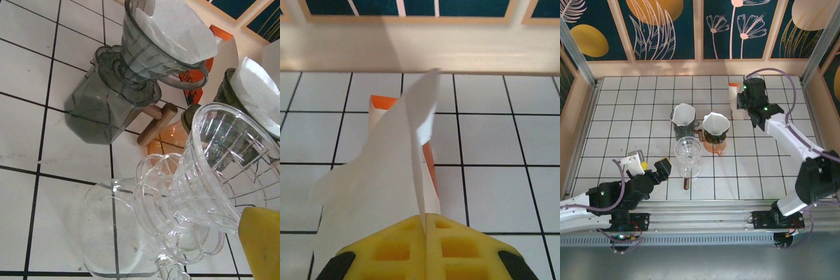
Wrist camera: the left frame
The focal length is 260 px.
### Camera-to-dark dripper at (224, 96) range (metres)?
Roughly 0.291 meters.

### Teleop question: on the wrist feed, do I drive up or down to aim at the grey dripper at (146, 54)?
It has to go up to point at the grey dripper at (146, 54).

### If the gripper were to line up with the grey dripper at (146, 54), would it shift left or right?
I'm going with right.

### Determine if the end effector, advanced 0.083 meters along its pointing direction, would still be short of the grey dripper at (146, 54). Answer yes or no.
Yes

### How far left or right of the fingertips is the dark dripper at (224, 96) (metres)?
Should be 0.128 meters to the right.

